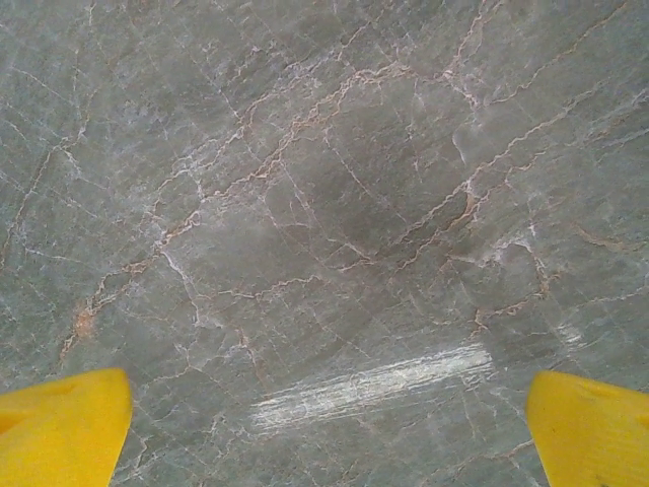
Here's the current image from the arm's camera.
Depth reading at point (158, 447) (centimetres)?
21.3

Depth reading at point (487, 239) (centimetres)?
16.6

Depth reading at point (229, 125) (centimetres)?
16.8

